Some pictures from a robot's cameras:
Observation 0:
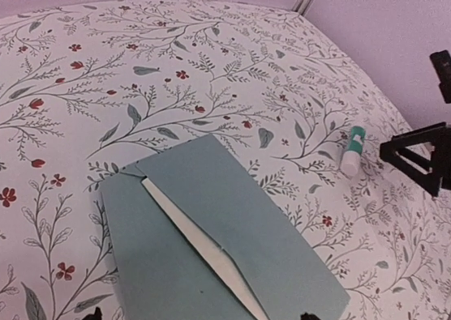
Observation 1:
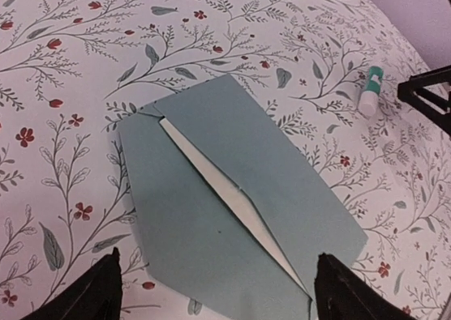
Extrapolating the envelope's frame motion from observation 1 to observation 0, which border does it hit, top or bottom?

bottom

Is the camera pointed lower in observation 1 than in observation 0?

yes

